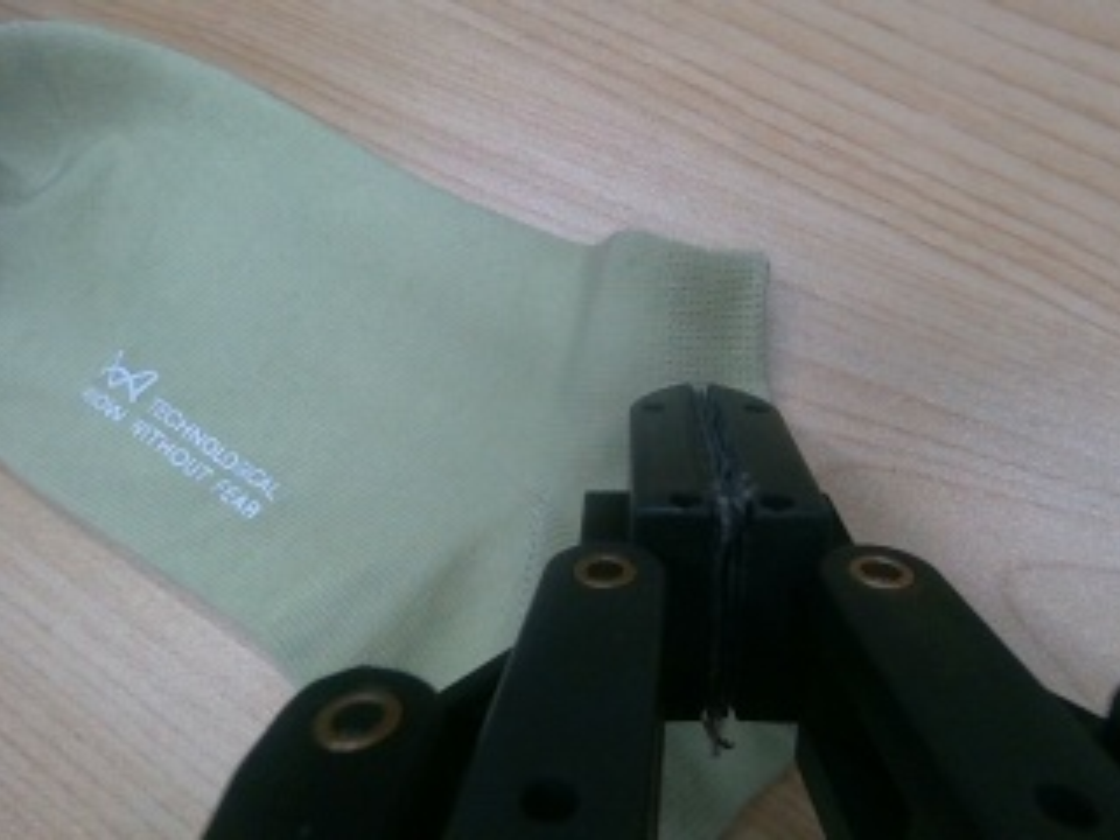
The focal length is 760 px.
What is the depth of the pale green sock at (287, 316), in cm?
13.3
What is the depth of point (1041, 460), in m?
0.113
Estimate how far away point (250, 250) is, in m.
0.134
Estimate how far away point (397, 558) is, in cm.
11.3
